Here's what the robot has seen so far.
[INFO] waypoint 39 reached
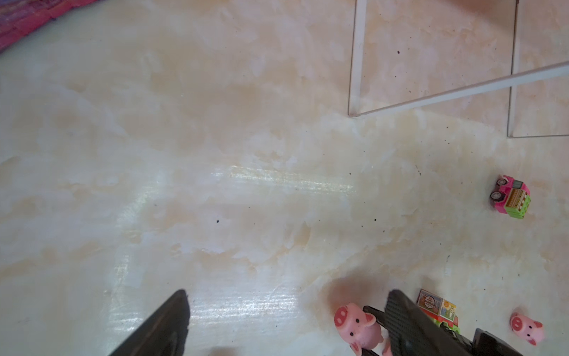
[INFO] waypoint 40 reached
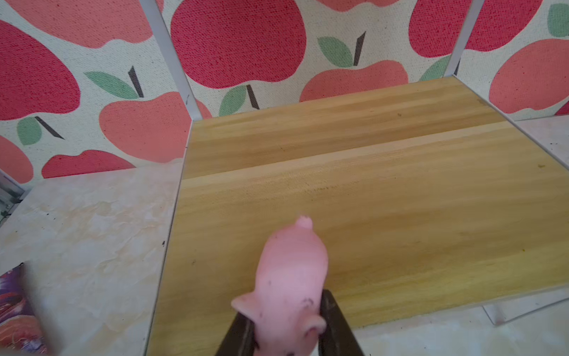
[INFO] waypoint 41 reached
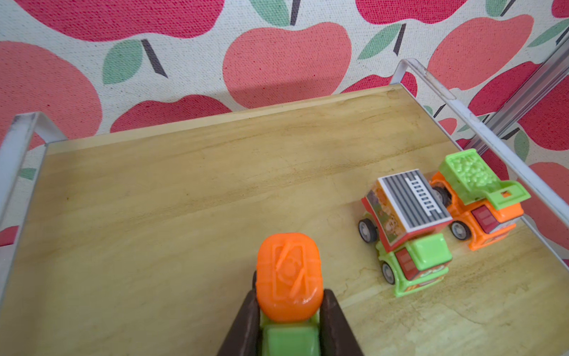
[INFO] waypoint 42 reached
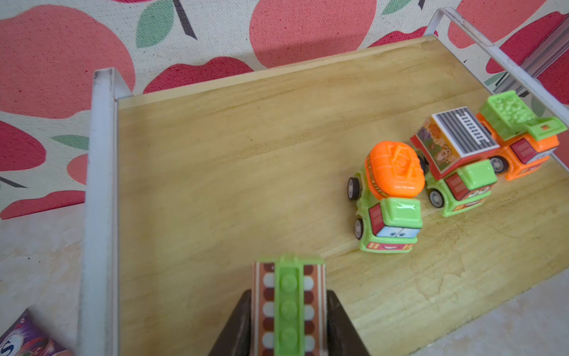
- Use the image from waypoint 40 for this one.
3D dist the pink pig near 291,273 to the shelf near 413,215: 0.112 m
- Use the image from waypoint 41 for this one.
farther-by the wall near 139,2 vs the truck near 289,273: 0.144 m
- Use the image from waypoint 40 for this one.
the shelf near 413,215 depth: 0.159 m
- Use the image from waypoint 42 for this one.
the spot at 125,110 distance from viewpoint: 0.169 m
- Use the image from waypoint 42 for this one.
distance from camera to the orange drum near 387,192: 0.115 m
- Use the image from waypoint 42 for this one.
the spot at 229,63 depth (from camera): 0.335 m
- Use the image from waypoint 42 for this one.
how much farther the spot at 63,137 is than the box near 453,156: 0.232 m
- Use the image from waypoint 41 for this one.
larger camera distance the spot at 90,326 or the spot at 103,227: the spot at 103,227
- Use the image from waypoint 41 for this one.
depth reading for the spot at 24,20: 0.219 m
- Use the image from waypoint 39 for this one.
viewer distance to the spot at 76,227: 0.160 m
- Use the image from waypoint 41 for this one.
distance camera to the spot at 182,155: 0.164 m
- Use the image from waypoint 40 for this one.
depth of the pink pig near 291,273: 0.085 m
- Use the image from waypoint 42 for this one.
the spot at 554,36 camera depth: 0.457 m
